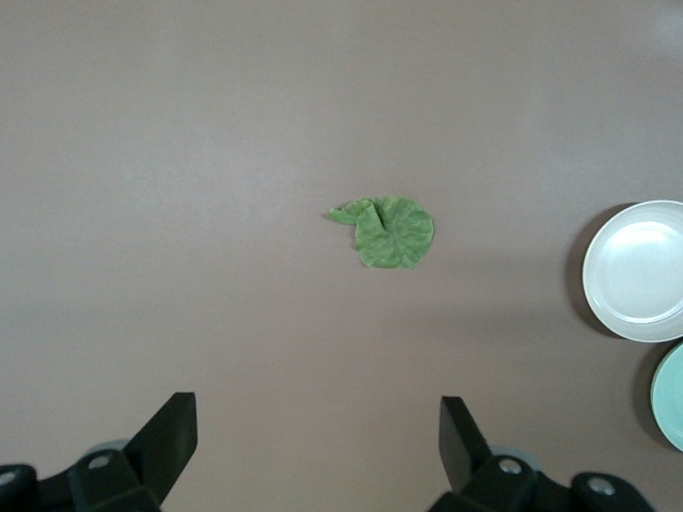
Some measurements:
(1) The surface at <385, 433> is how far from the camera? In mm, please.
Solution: 627mm
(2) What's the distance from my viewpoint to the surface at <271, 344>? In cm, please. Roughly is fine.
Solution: 62cm
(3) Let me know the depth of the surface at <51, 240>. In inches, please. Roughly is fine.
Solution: 24in
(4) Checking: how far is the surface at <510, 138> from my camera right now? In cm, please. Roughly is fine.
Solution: 57cm
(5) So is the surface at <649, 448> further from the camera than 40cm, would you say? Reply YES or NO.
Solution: YES
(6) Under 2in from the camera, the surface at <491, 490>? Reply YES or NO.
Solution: NO
